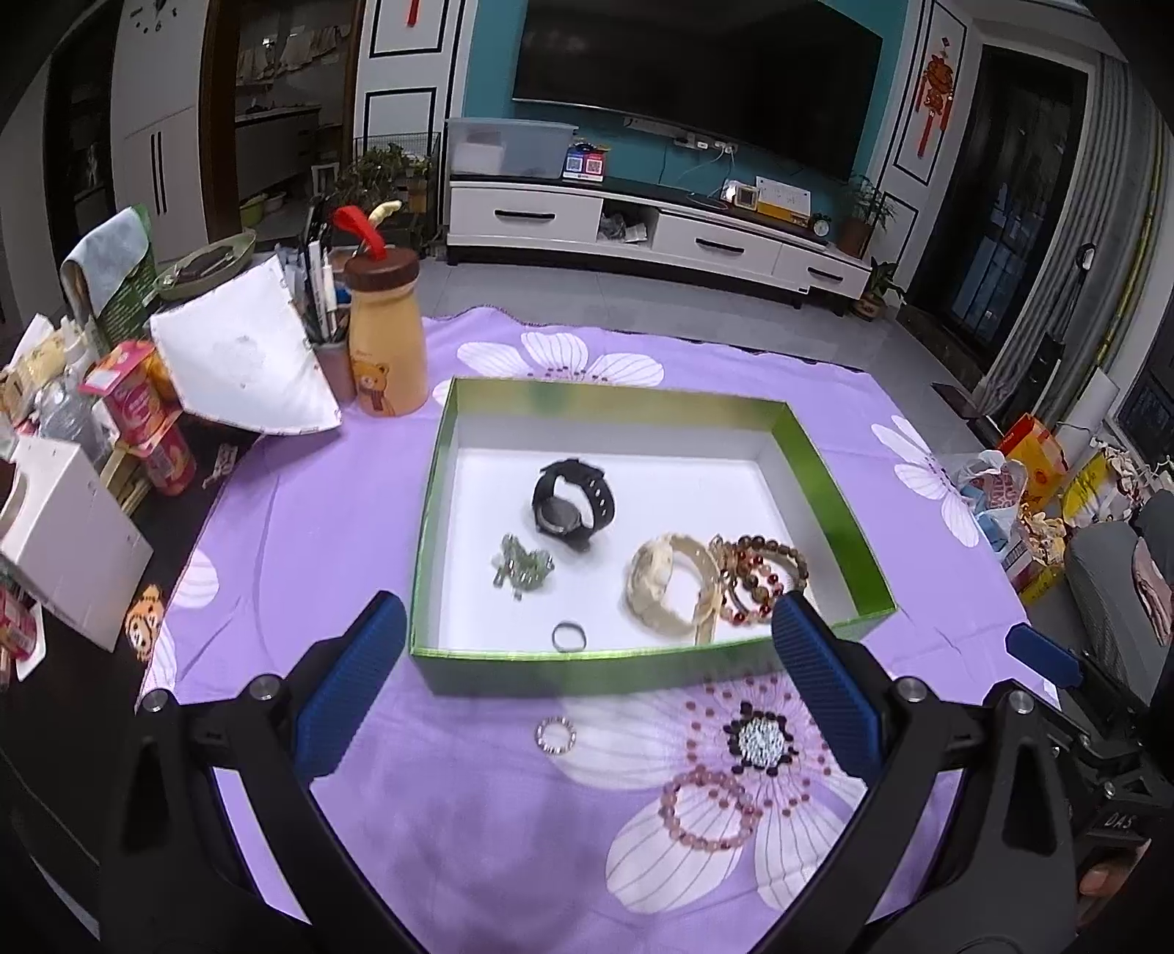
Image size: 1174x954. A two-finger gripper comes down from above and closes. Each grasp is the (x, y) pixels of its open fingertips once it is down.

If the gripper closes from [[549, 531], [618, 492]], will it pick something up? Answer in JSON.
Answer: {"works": true}

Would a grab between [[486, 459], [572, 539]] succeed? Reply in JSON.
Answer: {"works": false, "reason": "slips"}

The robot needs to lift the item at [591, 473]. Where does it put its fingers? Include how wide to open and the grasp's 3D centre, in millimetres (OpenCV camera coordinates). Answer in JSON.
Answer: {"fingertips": [[529, 464], [621, 545]], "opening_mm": 87, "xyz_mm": [-10, 25, 294]}

